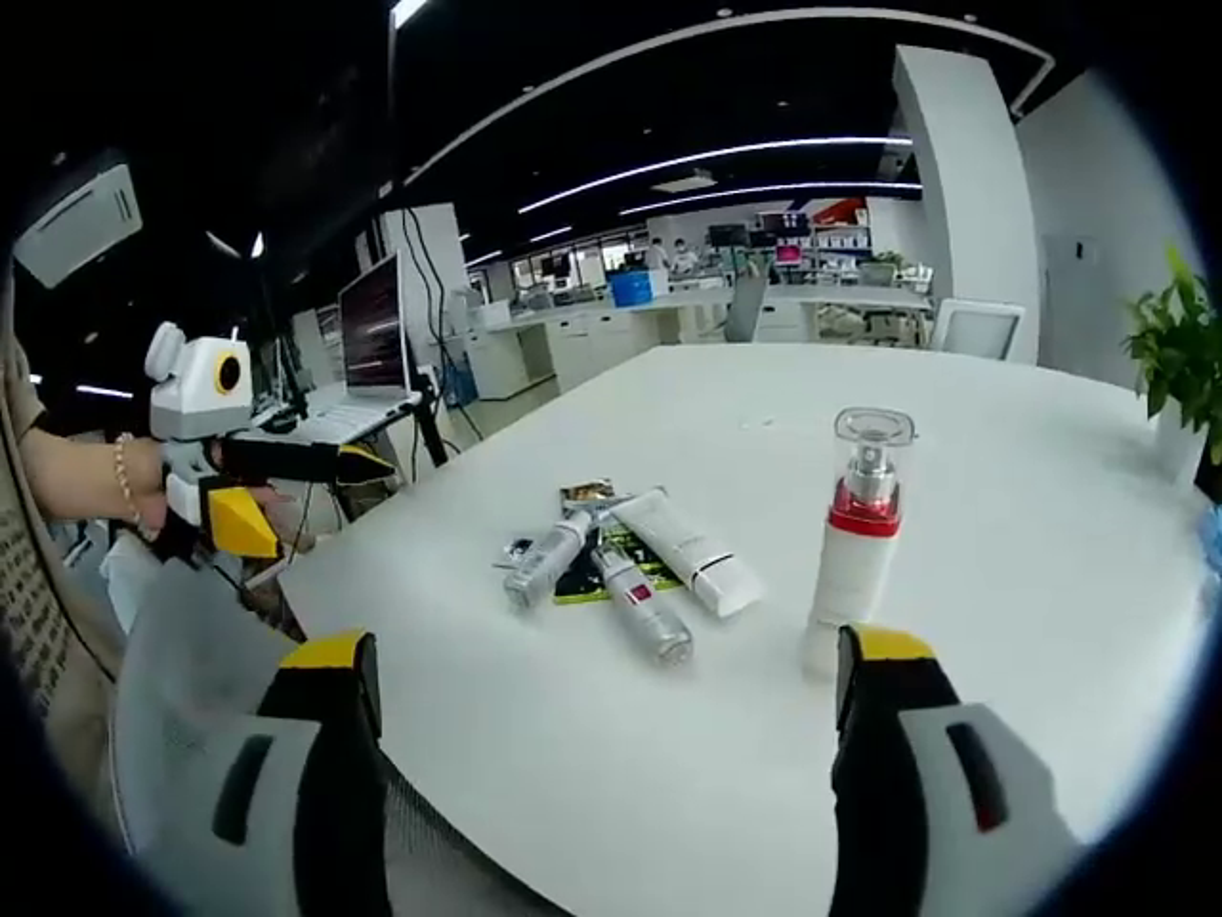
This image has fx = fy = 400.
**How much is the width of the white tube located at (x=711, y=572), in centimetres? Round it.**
4cm

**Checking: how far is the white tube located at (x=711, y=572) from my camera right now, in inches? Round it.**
11in

